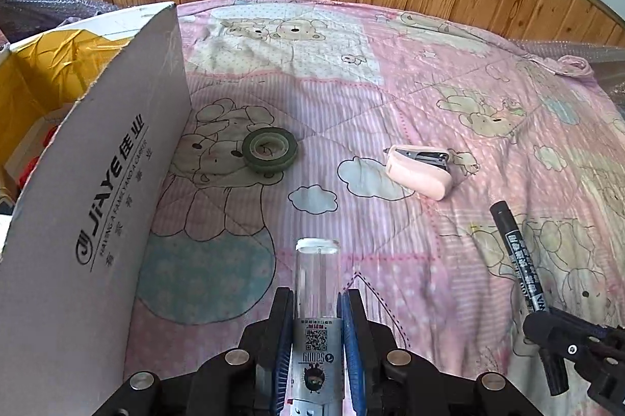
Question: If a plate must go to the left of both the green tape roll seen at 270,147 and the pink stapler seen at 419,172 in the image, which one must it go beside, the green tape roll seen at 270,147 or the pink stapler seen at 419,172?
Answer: the green tape roll

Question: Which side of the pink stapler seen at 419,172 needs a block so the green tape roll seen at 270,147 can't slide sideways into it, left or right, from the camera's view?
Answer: left

